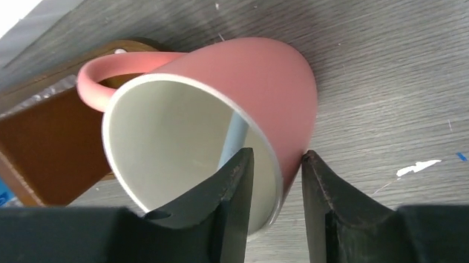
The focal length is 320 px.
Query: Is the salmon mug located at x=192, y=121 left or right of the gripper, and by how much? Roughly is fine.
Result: 5 centimetres left, approximately.
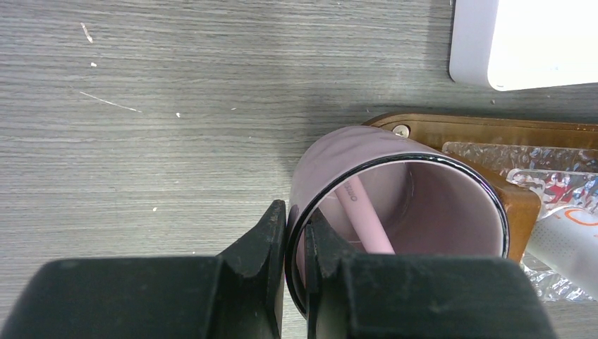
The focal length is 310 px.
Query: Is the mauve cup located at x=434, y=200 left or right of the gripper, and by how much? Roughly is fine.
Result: 8 centimetres right, approximately.
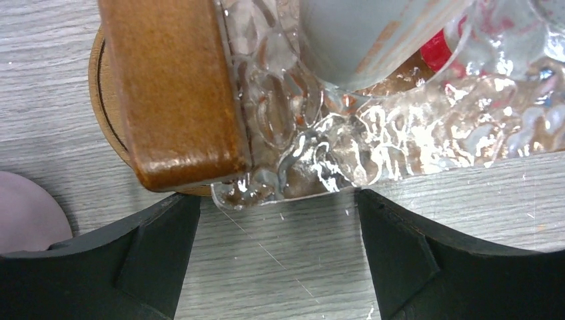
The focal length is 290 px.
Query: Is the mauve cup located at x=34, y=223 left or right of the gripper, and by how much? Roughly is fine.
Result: 11 centimetres left, approximately.
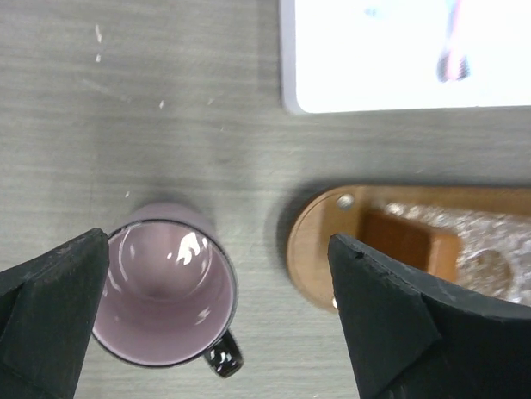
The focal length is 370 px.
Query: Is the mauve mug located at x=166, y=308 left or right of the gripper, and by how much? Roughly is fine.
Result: 4 centimetres left, approximately.
